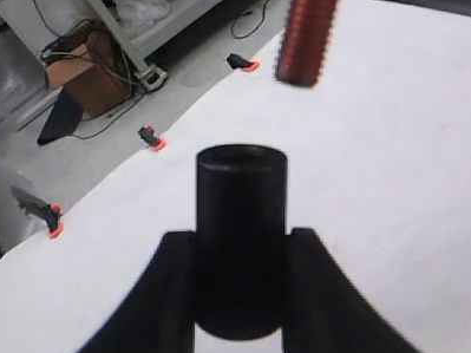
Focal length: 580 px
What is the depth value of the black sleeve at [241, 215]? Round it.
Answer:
11 cm
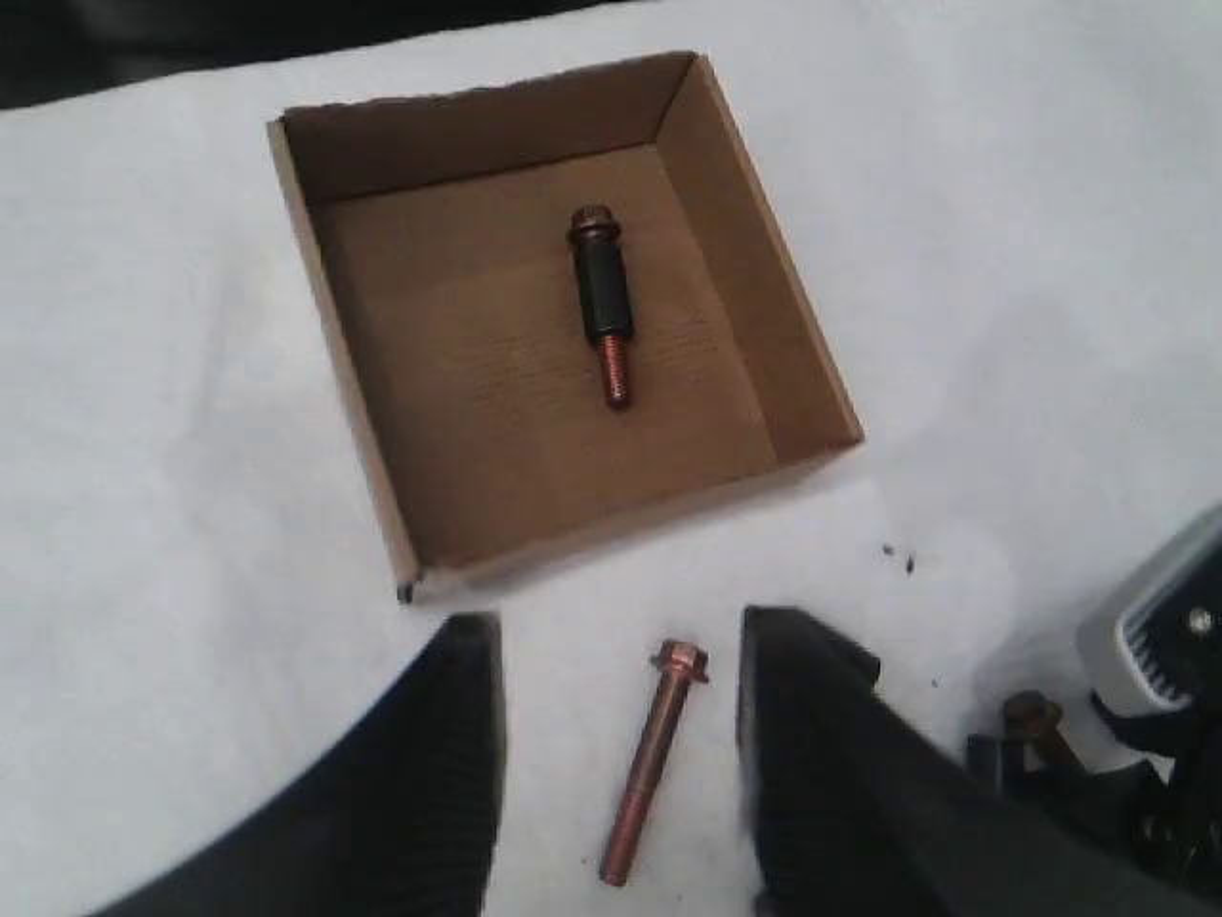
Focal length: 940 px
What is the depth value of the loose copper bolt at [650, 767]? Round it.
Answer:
30 cm
